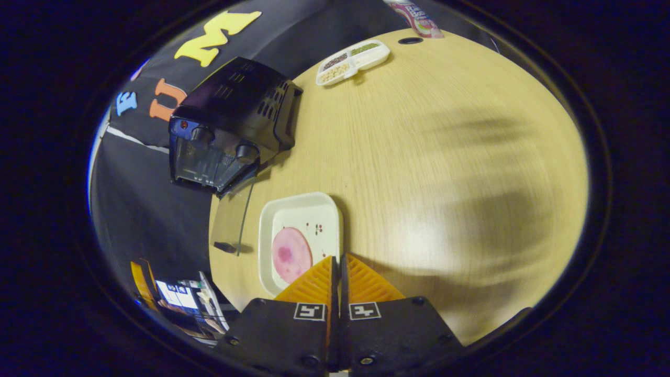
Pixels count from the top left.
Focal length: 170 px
The range from the camera to the surface at [302, 309] is 60mm.
Between the surface at [310, 161] and the surface at [437, 141], the distance is 157mm.
Measured from the camera, the closer of the surface at [204, 132] and the surface at [437, 141] is the surface at [437, 141].
Measured point to point, the surface at [326, 291] and the surface at [204, 132] are 234mm apart.
From the viewpoint of this photo, the surface at [326, 291] is 87mm away.
As the crow flies, the surface at [477, 218] to the surface at [302, 309] is 126mm.
